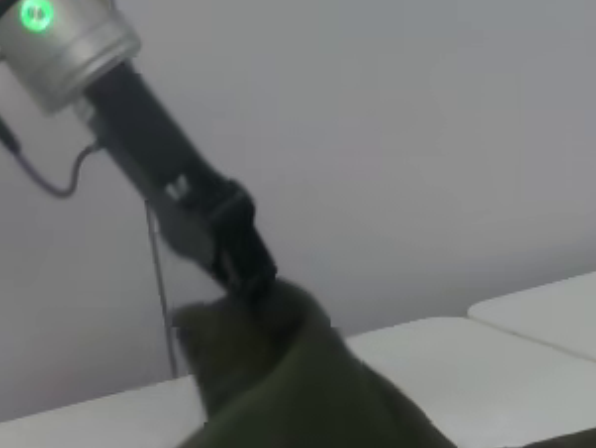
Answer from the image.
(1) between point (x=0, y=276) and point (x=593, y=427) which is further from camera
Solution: Point (x=0, y=276)
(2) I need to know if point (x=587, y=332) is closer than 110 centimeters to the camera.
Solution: Yes
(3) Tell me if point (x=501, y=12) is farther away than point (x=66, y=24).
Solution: Yes
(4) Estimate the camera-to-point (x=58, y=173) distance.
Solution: ~85.3 centimeters
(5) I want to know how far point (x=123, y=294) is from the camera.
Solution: ~87.9 centimeters
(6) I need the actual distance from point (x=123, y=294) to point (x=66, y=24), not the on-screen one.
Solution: ~35.7 centimeters
